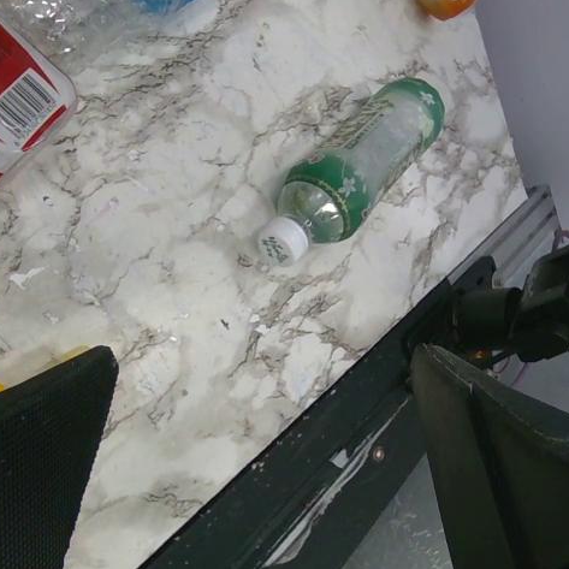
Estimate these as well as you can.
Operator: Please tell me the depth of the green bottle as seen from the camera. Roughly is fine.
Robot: 0.36 metres.
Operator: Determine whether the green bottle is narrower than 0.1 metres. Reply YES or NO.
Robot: YES.
